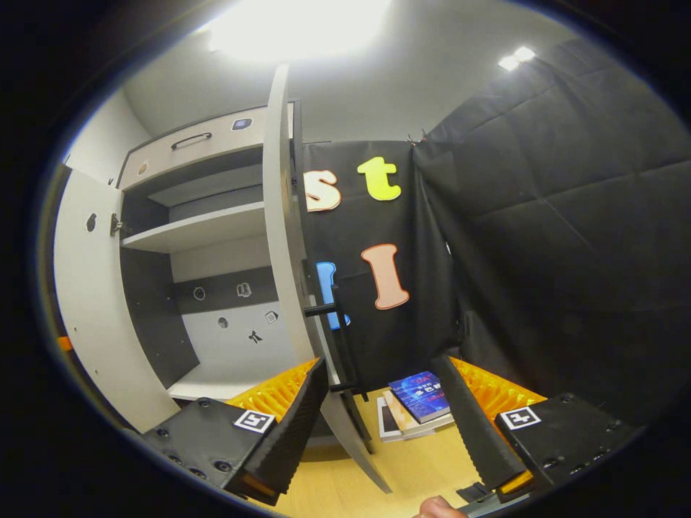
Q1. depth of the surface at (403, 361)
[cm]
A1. 97.5

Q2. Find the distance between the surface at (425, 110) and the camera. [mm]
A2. 1150

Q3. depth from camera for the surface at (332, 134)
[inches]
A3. 42.0

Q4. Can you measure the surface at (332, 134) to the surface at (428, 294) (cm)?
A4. 105.5

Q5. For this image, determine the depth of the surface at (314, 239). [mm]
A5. 959

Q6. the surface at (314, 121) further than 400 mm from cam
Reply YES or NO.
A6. YES

